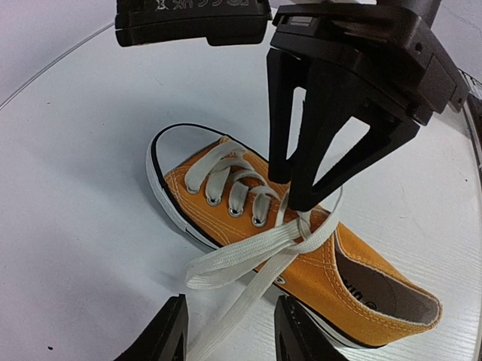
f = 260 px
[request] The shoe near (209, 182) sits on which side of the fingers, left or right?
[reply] left
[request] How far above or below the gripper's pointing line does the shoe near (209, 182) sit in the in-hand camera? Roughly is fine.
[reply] 11mm up
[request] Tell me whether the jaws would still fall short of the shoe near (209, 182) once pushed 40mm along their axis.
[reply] yes
